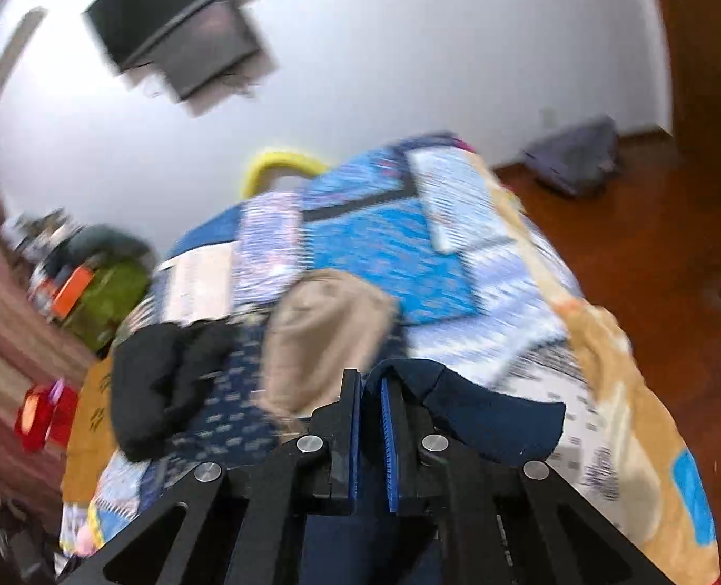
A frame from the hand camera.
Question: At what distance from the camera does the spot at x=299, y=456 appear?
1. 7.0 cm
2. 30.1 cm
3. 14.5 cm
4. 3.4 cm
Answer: 1

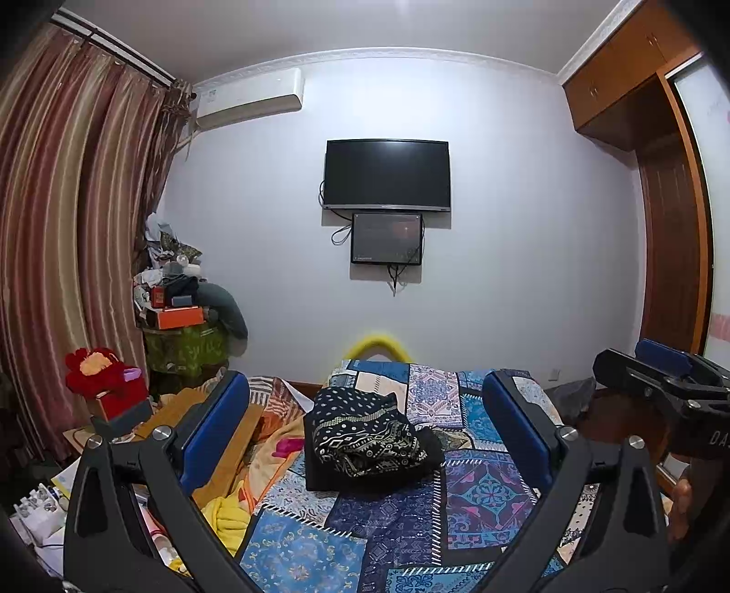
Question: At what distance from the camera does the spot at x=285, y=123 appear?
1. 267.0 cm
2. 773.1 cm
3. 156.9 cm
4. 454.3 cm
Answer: 3

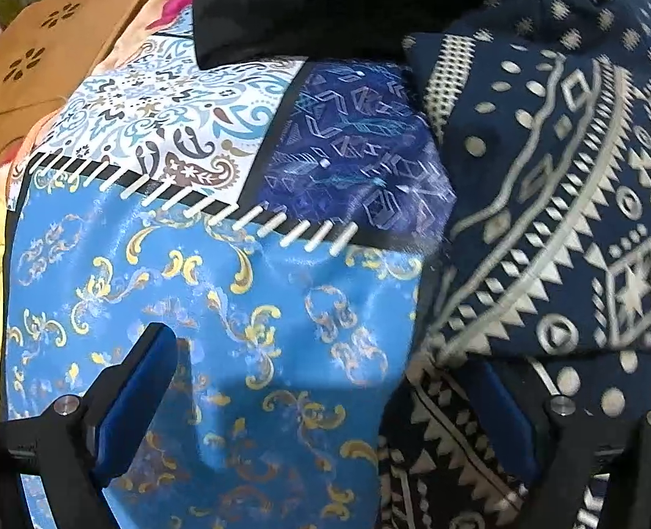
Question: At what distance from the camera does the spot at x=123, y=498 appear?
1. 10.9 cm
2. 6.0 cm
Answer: 1

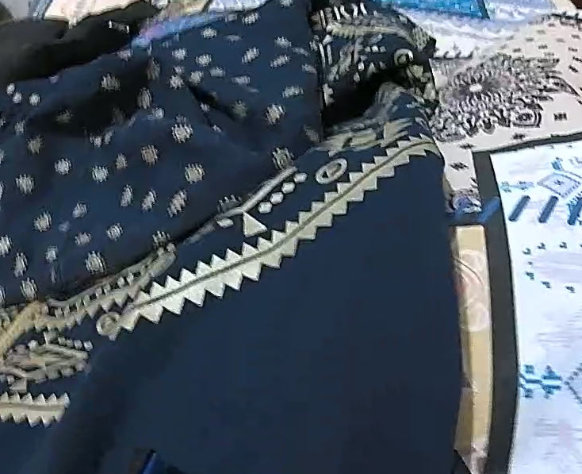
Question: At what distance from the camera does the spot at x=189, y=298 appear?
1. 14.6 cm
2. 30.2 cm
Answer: 1

